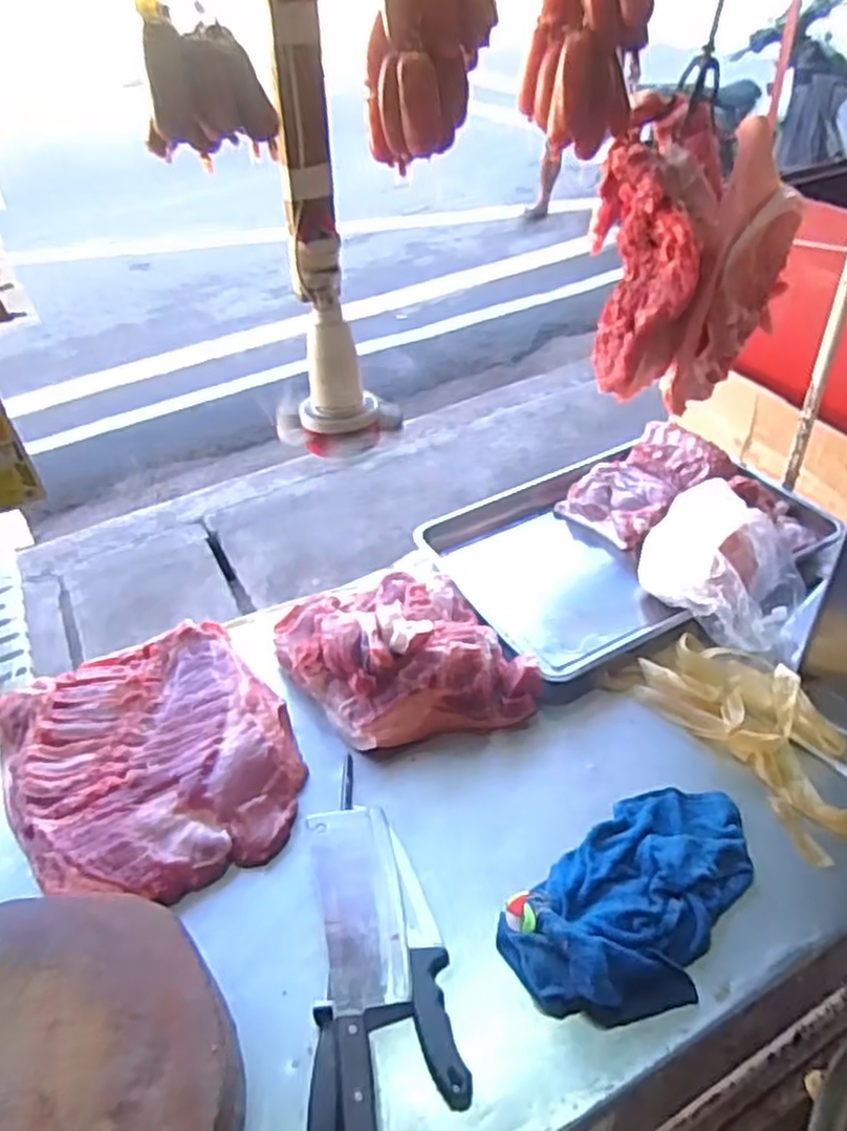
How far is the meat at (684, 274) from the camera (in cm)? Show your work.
Opposite edges: (705, 101), (634, 396)
Physical span ≈ 34.6 cm
Apparent span = √((705 - 634)² + (396 - 101)²) = 303 px
Focal length ≈ 750 px
Distance = focal length × physical span / apparent span = 750 × 34.6 / 303 = 85.6 cm
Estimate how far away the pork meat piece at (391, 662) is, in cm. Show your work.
Opposite edges: (278, 662), (535, 662)
Physical span ≈ 34.8 cm
Apparent span = 535 - 278 = 257 px
Distance = focal length × physical span / apparent span = 750 × 34.8 / 257 = 101.6 cm
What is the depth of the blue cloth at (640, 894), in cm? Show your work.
Opposite edges: (506, 904), (734, 904)
Physical span ≈ 23.8 cm
Apparent span = 734 - 506 = 228 px
Distance = focal length × physical span / apparent span = 750 × 23.8 / 228 = 78.3 cm
